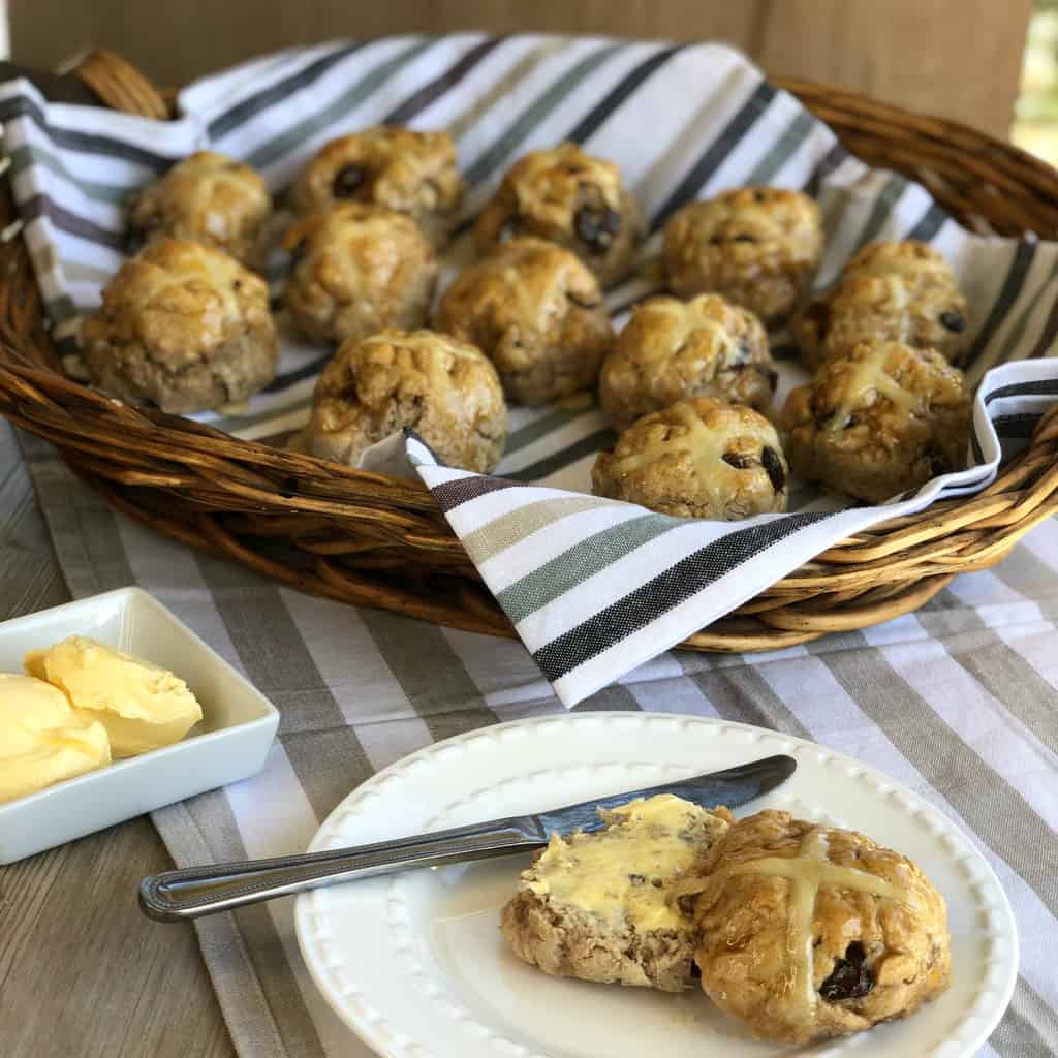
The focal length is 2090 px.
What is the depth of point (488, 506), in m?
0.70
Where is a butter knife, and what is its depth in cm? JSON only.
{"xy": [426, 849], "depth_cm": 59.7}
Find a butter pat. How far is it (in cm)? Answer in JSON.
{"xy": [119, 693], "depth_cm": 63.3}
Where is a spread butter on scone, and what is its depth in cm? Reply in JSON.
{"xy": [616, 897], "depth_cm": 57.0}
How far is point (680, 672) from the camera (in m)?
0.75
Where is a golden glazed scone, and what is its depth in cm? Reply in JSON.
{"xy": [817, 929], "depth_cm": 55.0}
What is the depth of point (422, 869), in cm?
60.4
